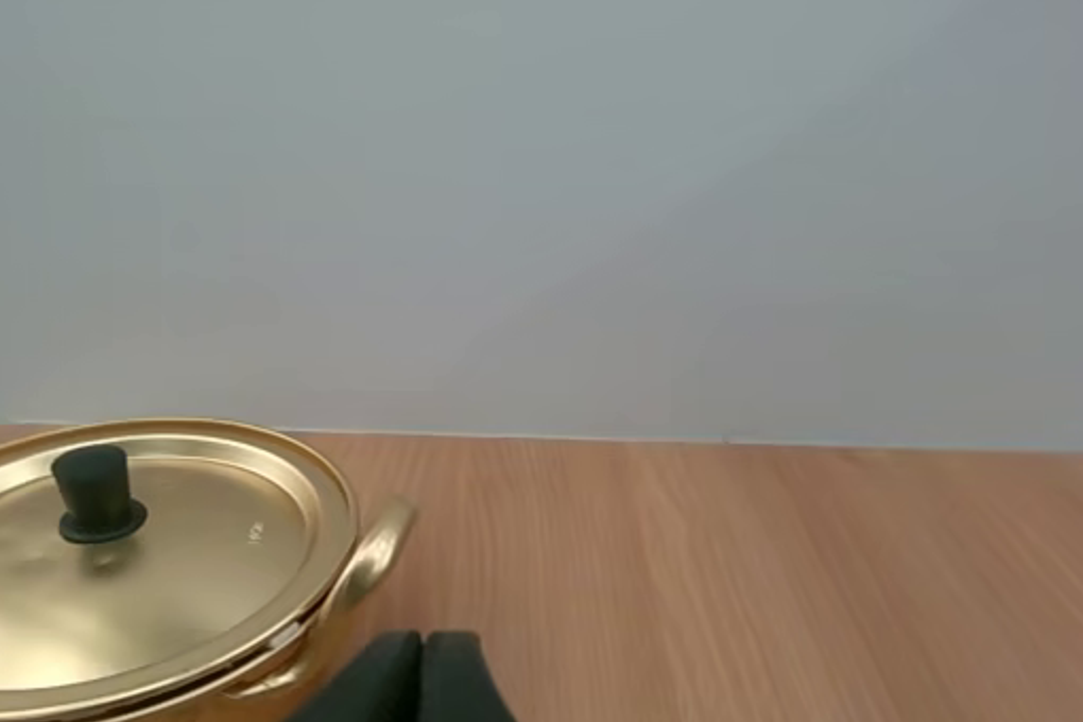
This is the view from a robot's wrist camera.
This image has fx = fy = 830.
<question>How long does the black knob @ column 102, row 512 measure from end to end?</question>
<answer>30 millimeters.</answer>
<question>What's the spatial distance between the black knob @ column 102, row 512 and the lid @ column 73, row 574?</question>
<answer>22 millimeters.</answer>
